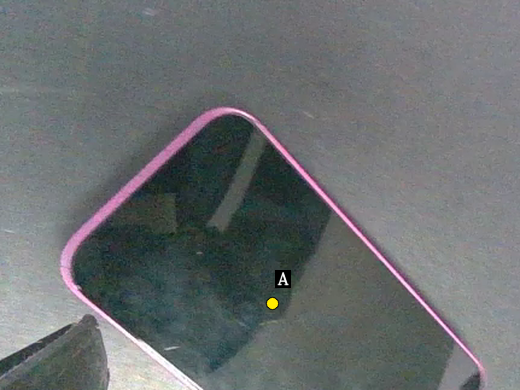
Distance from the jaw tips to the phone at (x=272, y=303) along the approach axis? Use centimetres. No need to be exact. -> 5
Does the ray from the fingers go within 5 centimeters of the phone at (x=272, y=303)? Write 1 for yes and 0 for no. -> 1
